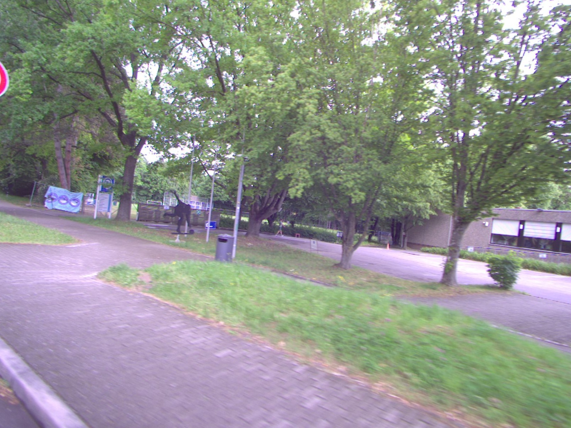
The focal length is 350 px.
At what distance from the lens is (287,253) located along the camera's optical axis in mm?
18220

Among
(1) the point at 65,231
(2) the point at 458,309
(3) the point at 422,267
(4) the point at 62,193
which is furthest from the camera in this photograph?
(4) the point at 62,193

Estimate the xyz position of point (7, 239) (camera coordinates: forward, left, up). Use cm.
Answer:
(1062, 801, -72)

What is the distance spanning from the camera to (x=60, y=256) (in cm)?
922

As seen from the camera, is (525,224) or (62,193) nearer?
(525,224)

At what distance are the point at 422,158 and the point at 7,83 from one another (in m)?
10.4

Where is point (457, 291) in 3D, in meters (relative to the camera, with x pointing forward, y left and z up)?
(11.82, -5.95, -2.59)

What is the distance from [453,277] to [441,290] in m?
1.17

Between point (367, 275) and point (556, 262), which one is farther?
point (556, 262)

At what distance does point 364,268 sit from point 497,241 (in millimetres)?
20720

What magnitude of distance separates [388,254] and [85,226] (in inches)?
776

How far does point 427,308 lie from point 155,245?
37.3ft

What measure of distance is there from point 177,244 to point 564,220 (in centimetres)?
2681

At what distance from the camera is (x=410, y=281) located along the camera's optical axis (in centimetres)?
1327

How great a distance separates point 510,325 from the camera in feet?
27.6

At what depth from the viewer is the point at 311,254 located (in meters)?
18.5

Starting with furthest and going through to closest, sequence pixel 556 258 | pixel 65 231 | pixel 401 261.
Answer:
pixel 556 258, pixel 401 261, pixel 65 231

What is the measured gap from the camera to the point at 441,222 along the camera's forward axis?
111 ft

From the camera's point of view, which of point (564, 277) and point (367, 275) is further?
point (564, 277)

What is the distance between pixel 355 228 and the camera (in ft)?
45.8

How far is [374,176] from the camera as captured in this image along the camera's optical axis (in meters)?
13.1

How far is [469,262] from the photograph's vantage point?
25.7 metres

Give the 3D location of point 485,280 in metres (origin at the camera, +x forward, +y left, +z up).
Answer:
(17.26, -10.14, -3.22)
